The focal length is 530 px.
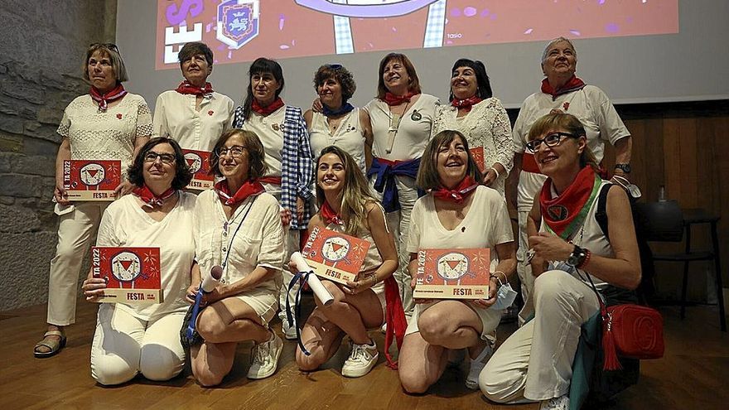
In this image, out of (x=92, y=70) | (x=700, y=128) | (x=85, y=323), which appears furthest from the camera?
(x=700, y=128)

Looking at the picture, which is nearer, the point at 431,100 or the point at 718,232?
the point at 431,100

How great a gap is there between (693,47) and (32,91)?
16.7ft

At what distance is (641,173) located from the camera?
4391 millimetres

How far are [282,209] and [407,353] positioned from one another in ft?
3.31

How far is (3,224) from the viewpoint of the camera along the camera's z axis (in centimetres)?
400

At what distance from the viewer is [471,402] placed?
6.81 ft

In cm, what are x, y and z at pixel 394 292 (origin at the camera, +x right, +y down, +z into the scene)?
(14, 42, 251)

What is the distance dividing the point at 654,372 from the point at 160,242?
2372 mm

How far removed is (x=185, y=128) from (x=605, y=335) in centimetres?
237

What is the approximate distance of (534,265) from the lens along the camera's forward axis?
6.93 ft

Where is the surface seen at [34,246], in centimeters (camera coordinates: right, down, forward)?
(-266, 33, 426)

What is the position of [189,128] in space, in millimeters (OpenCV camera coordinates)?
(-998, -434, 3014)

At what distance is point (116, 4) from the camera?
528cm

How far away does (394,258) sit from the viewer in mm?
2475

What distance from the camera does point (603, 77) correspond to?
400 cm

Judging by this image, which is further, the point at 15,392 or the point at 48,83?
the point at 48,83

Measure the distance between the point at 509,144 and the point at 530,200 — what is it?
33 cm

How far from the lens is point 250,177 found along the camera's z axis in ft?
8.20

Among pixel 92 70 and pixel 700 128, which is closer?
pixel 92 70

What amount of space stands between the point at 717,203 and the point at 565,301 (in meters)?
3.26

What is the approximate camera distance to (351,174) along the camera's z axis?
99.7 inches

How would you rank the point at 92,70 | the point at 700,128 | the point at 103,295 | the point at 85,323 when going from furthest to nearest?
1. the point at 700,128
2. the point at 85,323
3. the point at 92,70
4. the point at 103,295
